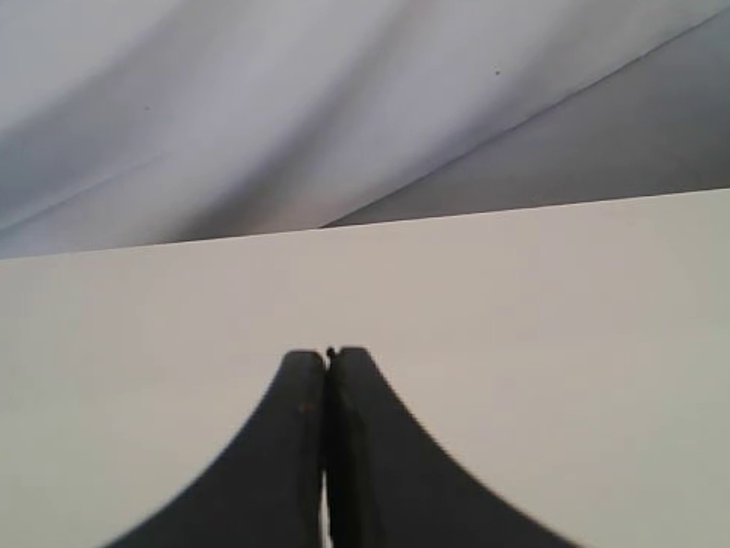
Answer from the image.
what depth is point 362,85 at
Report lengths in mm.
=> ~919 mm
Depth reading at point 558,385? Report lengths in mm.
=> ~459 mm
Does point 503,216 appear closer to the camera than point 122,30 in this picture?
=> yes
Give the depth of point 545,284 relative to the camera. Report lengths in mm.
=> ~571 mm
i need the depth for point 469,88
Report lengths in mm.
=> ~925 mm
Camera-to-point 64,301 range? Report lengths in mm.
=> ~628 mm
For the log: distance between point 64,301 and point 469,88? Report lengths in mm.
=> ~551 mm
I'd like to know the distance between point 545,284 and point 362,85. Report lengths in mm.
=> ~447 mm
